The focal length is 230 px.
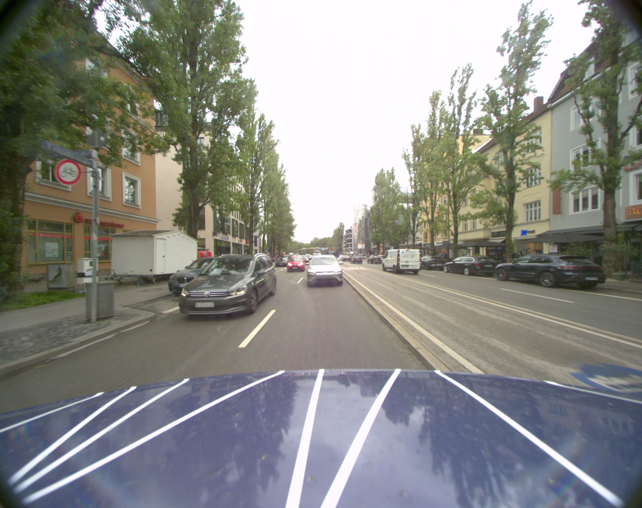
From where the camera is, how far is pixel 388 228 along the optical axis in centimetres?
5793

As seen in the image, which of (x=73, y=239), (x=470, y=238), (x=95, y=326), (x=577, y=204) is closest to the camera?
(x=95, y=326)

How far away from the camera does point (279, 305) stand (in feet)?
24.9

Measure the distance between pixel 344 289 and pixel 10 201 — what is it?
11.7 meters

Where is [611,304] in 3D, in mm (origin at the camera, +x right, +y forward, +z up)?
(9930, 7750, -1637)

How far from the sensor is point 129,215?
18.2 m

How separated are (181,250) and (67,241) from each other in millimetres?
7416

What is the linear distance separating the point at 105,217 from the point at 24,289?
1158 centimetres

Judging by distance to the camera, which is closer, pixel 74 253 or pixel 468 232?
pixel 74 253

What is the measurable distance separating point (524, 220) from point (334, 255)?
30.7m

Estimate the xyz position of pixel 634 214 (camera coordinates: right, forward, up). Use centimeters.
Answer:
(2154, 1557, 288)

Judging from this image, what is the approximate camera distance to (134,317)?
244 inches

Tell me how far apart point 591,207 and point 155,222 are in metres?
38.3

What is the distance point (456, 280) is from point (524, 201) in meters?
19.1

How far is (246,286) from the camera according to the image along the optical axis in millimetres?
5905

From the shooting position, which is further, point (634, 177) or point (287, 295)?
point (634, 177)

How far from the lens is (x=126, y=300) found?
8.48m

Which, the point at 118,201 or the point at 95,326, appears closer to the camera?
the point at 95,326

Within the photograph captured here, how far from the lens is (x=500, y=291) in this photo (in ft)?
32.7

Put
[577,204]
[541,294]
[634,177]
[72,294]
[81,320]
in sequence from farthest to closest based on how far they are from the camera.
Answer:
1. [577,204]
2. [634,177]
3. [541,294]
4. [72,294]
5. [81,320]

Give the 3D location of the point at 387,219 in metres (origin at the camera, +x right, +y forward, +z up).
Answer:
(15.16, 52.74, 8.52)

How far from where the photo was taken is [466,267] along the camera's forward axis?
1691cm

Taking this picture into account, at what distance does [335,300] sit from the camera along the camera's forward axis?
8153 millimetres
